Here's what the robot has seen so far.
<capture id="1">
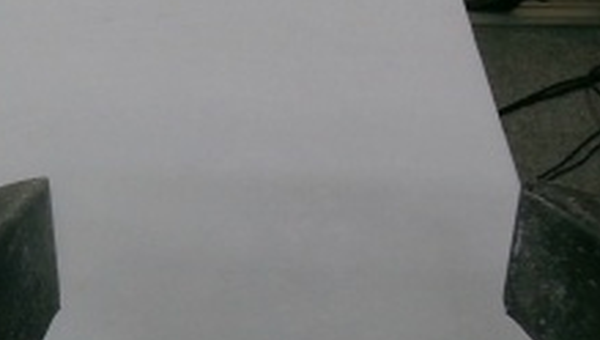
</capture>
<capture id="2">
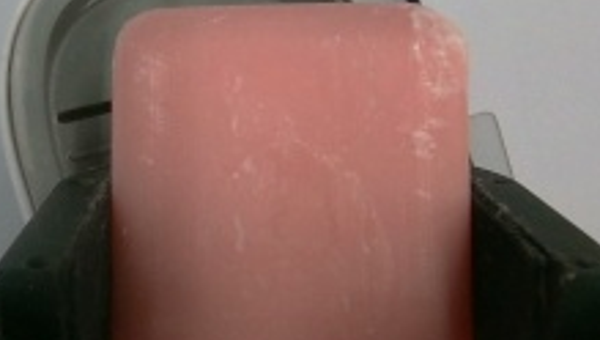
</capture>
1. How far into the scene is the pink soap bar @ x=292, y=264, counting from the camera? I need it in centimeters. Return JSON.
{"answer_cm": 7.4}
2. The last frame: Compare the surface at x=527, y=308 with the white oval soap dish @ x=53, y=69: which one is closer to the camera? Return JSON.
{"answer": "surface at x=527, y=308"}
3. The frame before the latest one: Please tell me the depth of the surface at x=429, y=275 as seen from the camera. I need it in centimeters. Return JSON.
{"answer_cm": 13.8}
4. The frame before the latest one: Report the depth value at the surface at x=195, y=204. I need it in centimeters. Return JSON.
{"answer_cm": 14.9}
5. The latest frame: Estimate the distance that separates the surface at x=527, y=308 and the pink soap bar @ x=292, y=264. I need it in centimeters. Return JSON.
{"answer_cm": 2.8}
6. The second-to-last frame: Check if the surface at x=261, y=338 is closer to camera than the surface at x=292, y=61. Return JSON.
{"answer": true}
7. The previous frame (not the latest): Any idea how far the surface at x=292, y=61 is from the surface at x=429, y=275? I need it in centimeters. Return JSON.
{"answer_cm": 8.1}
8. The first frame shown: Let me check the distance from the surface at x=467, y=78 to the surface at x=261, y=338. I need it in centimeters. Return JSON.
{"answer_cm": 10.1}
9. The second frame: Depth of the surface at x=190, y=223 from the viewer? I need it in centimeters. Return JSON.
{"answer_cm": 7.5}
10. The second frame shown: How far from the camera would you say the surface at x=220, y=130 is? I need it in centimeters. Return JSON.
{"answer_cm": 7.5}
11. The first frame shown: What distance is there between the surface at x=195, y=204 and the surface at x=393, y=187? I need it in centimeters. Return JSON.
{"answer_cm": 5.0}
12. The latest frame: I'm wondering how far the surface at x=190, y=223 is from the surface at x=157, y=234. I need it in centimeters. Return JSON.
{"answer_cm": 0.5}
